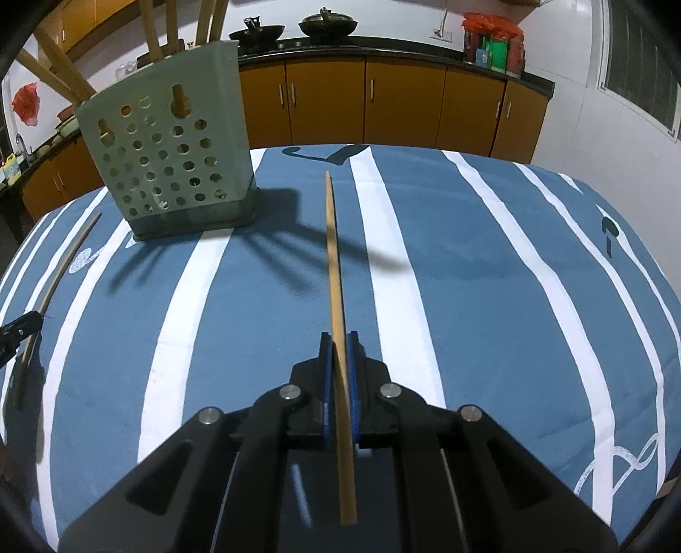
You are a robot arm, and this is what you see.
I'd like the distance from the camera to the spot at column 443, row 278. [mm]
164 mm
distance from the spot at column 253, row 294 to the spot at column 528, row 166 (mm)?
443 mm
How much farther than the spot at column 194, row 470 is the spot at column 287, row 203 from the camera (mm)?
179 mm
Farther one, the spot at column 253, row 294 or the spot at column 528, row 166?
the spot at column 528, row 166
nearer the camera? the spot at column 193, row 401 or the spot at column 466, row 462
the spot at column 466, row 462
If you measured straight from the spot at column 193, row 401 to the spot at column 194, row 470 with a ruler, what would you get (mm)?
84 mm
